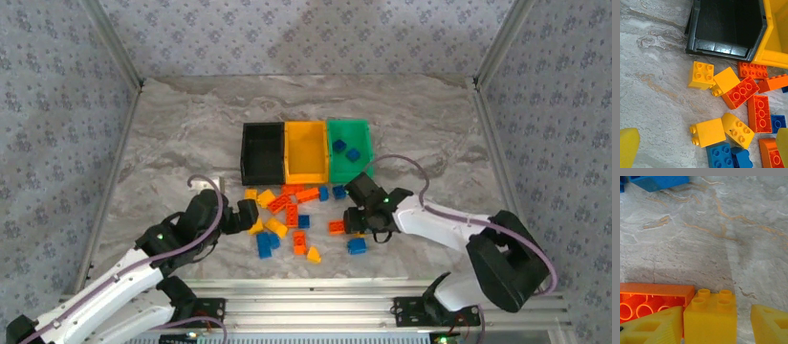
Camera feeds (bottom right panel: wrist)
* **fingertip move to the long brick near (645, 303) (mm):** left 50, then up 3, then forward 4
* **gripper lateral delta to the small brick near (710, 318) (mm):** left 4
